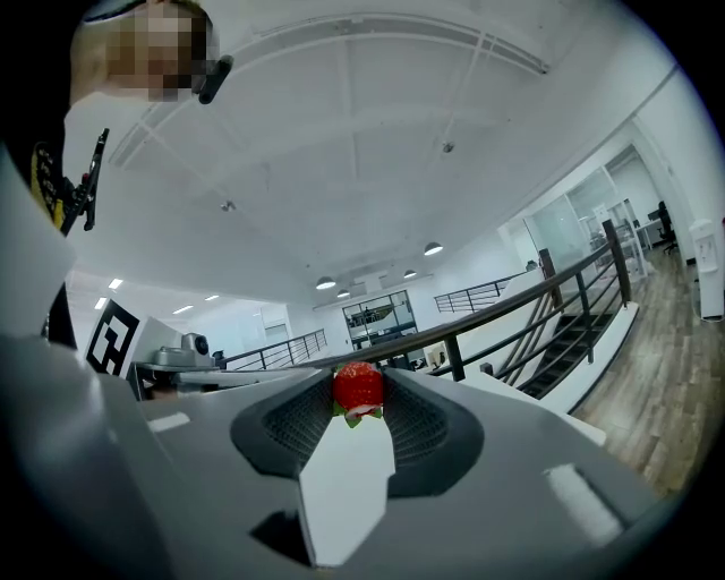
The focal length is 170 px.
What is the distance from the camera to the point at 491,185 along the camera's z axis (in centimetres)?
301.5

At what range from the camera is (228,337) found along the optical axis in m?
5.451

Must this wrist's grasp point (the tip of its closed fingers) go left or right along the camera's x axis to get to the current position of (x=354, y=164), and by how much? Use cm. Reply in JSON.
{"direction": "left", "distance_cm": 14.0}

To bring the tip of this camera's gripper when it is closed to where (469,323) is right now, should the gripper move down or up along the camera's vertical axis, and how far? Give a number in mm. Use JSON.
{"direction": "down", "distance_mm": 149}

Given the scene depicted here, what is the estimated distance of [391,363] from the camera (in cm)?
836.4

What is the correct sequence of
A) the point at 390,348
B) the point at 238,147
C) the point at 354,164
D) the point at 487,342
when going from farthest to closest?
the point at 354,164, the point at 487,342, the point at 238,147, the point at 390,348

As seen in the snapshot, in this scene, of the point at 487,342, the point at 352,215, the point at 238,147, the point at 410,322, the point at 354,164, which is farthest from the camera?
the point at 410,322

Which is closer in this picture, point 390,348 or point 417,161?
point 390,348

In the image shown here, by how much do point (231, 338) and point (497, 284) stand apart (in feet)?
30.593

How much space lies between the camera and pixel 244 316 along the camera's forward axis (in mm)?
5663

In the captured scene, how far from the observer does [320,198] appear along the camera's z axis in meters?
3.282

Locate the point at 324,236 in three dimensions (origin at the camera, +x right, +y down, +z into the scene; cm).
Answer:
(-106.6, -141.2, 466.3)

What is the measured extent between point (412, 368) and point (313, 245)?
771.4 cm

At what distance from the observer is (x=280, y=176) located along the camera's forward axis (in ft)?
7.948

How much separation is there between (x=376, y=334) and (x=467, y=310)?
4.469m

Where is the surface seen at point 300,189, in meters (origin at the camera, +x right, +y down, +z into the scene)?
(-1.164, -1.826, 2.884)

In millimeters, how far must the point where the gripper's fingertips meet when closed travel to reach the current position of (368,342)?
8824

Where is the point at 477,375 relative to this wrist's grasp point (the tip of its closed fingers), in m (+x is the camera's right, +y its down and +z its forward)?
(0.559, 0.377, 0.566)

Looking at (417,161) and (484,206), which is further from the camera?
(484,206)

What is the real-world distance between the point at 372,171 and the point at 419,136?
1.087m

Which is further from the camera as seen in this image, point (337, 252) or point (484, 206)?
point (337, 252)

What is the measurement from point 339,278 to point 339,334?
2.941 metres

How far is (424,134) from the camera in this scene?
226.0 cm

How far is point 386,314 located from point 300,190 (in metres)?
7.169

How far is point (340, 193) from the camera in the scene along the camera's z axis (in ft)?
10.833

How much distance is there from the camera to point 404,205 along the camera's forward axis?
14.063 feet

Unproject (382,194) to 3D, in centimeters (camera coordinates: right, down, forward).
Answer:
(46.7, -213.4, 367.2)
